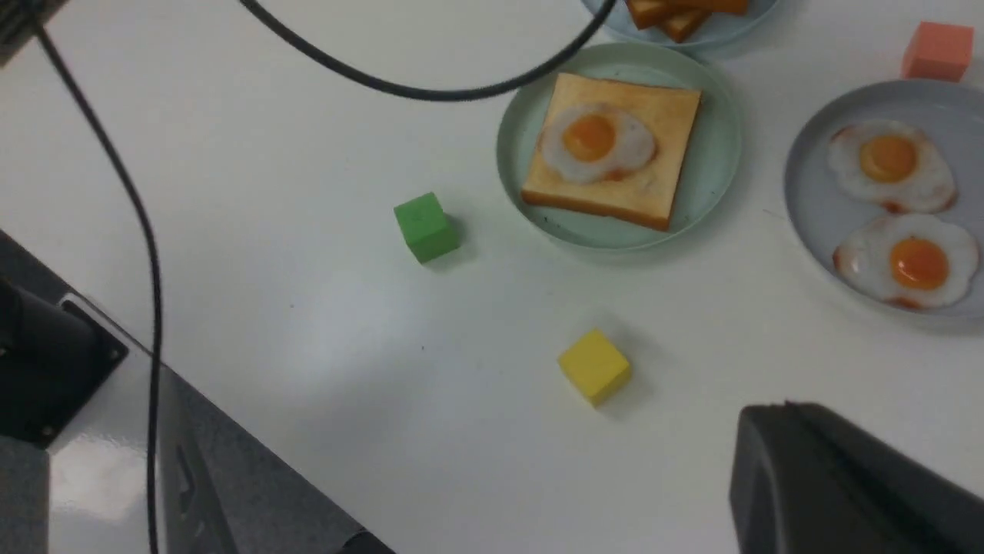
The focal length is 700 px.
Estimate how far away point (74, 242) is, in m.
0.626
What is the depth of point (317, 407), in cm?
52.5
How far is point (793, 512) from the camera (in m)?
0.085
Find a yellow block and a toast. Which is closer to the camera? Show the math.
Yellow block: at (596, 366), depth: about 46.3 cm
Toast: at (633, 198), depth: about 51.9 cm
Comparison: 46.3 < 51.9
Closer to the camera: yellow block
